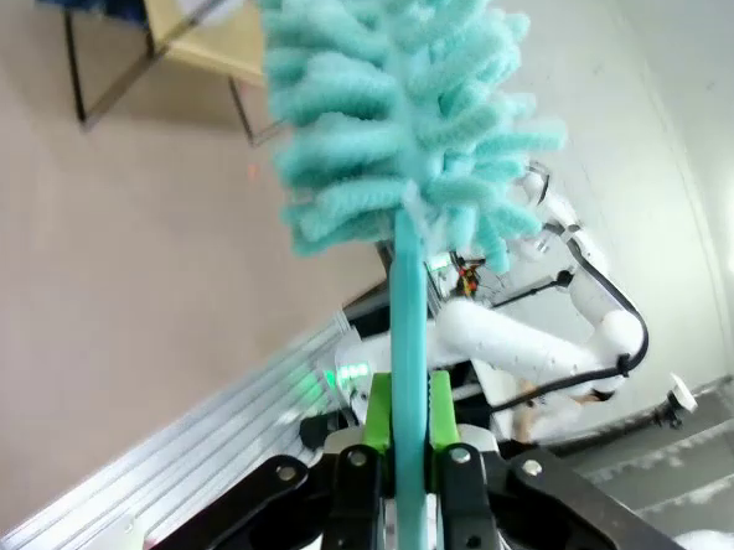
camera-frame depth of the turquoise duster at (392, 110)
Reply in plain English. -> From where the picture was taken, the turquoise duster at (392, 110) is about 9.3 cm away.
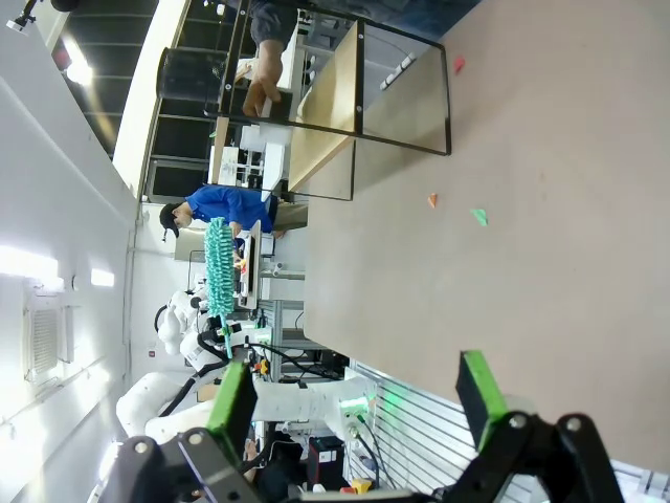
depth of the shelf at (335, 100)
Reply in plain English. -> From where the picture was taken, the shelf at (335, 100) is about 56.7 cm away.
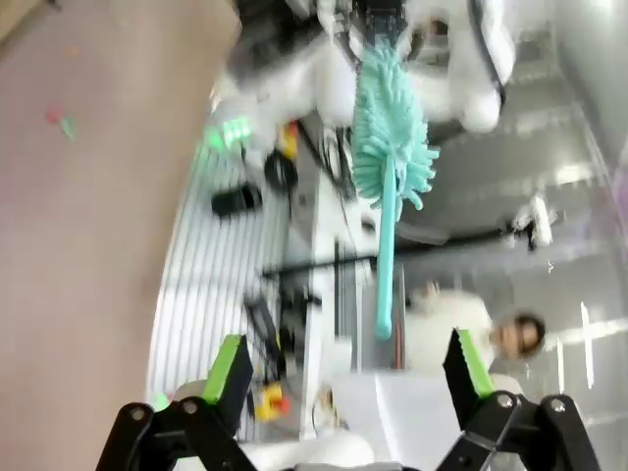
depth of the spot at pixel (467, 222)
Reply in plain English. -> From where the picture was taken, the spot at pixel (467, 222) is about 275.0 cm away.
